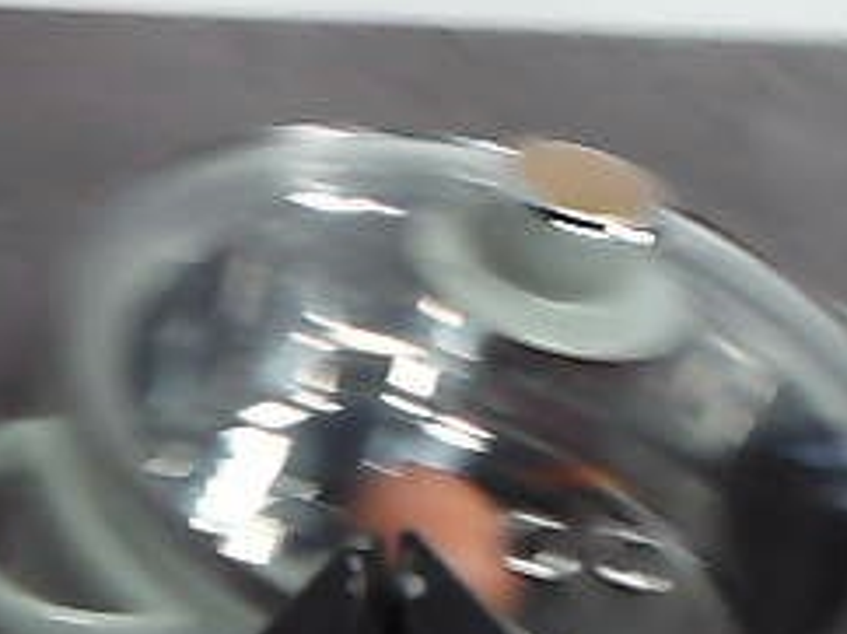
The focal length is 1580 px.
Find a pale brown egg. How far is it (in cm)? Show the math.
Pixel: (421, 488)
Endpoints: (366, 484), (502, 556)
Apparent span = √((502 - 366)² + (556 - 484)²) = 154 px
Physical span ≈ 4.4 cm
Depth = focal length × physical span / apparent span = 1580 × 4.4 / 154 = 45.1 cm
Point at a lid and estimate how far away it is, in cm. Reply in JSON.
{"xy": [337, 331], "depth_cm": 46.4}
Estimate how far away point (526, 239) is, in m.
0.378
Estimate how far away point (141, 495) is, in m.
0.339
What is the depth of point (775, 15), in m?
1.082
